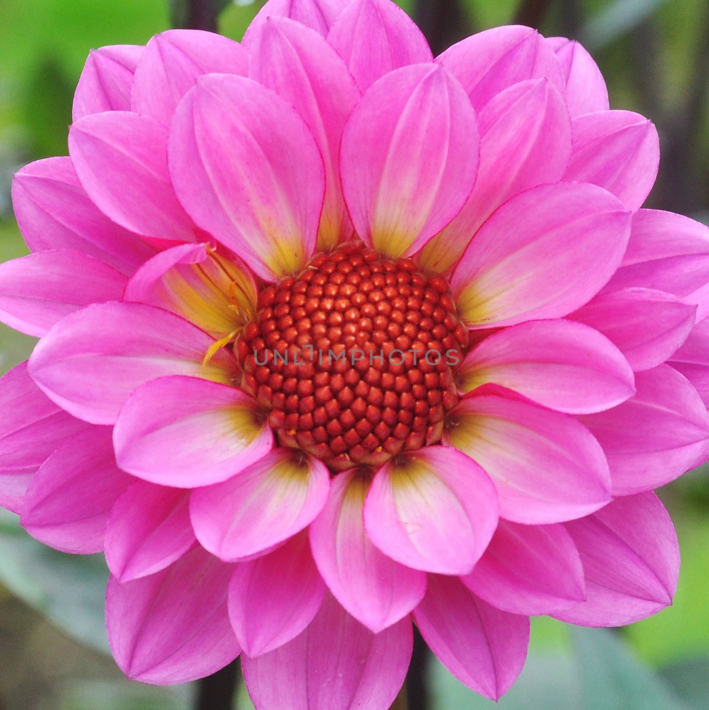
**Question:** Compute the depth of the pink petal @ (x=313, y=101) in camera coordinates. Round it.
**Answer:** 15 cm

**Question:** Does the textured flower core @ (x=354, y=356) surpass 1 cm in width? Answer yes or no.
**Answer:** Yes

**Question:** If I drew a straight line from the pink petal @ (x=313, y=101) to the textured flower core @ (x=354, y=356), how long would it be? Round it.
**Answer:** 3 cm

